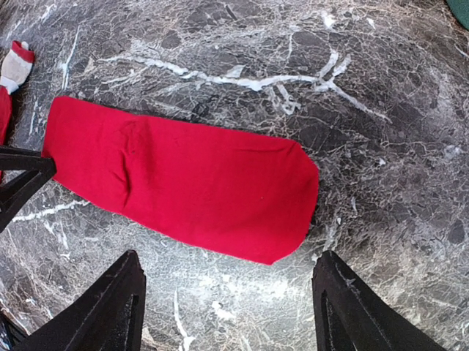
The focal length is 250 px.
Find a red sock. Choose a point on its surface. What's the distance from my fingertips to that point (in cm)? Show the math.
Where the fingertips would meet: pixel (230, 265), depth ≈ 8.1 cm
Red sock: pixel (233, 193), depth ≈ 15.3 cm
Forward = object depth − fingertip depth = 15.3 − 8.1 = 7.2 cm
Right of the fingertips ≈ 0.3 cm
Down from the fingertips ≈ -1.9 cm
Distance = √(forward² + right² + down²) = √(7.2² + 0.3² + (-1.9)²) = 7.5 cm
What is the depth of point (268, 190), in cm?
14.8
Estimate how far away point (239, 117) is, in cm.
15.5
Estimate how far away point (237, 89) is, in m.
0.155
